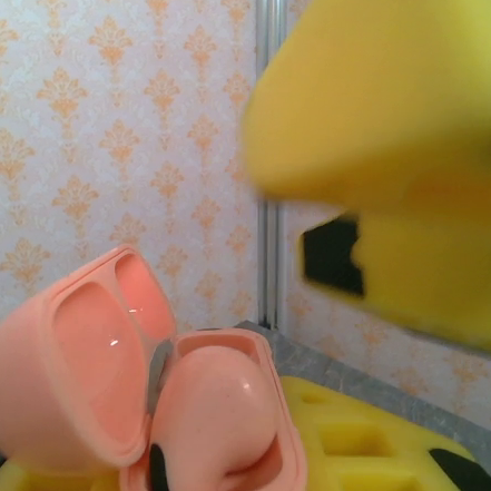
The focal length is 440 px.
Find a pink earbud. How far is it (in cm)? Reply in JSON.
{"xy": [214, 426], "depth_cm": 6.0}
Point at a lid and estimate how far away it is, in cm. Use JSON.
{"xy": [113, 321], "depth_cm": 7.1}
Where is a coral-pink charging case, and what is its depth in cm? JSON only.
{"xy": [62, 374], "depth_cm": 5.1}
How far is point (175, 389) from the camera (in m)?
0.07
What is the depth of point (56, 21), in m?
0.48
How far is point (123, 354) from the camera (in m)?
0.07
